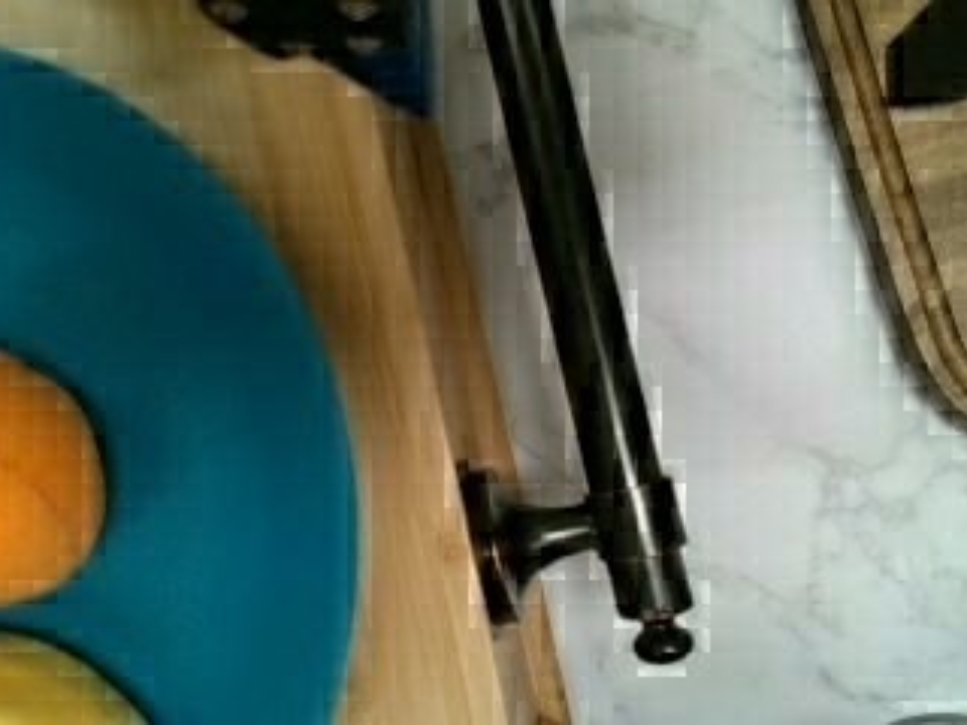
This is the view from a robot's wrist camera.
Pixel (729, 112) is 0.0 cm above the countertop.
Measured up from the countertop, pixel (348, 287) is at 13.0 cm.
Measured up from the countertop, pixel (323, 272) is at 13.1 cm.
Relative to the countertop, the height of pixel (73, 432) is 16.0 cm.
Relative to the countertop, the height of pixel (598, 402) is 8.9 cm.
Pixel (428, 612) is 13.1 cm above the countertop.
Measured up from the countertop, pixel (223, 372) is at 14.1 cm.
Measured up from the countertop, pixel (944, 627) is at 0.0 cm.
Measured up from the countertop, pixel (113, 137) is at 14.8 cm.
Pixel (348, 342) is 13.1 cm above the countertop.
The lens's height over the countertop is 35.1 cm.
